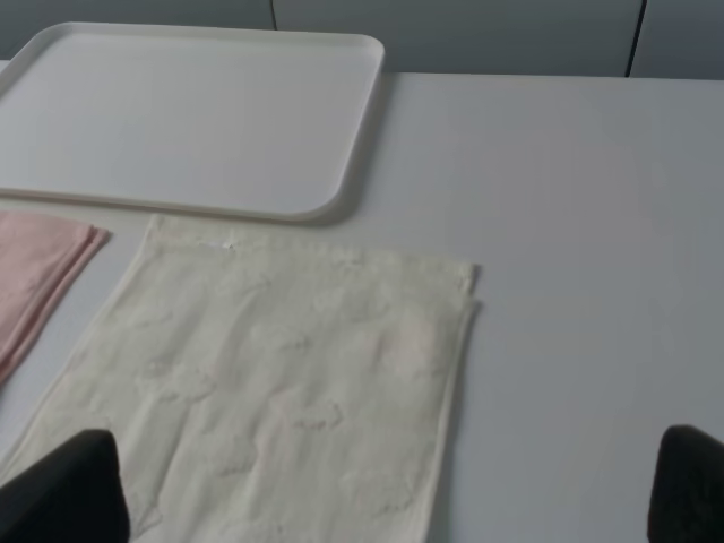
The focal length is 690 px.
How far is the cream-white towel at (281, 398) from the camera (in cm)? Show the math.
True span: about 23.8 cm
Edges: (70, 361), (446, 427)
Span in pixels = sqrt((446 - 70)^2 + (427 - 361)^2) = 382 px
Distance from the camera = focal length * true span / span in pixels = 690 * 23.8 / 382 = 43.0 cm
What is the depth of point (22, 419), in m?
0.416
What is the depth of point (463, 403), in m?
0.405
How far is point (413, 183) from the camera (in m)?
0.525
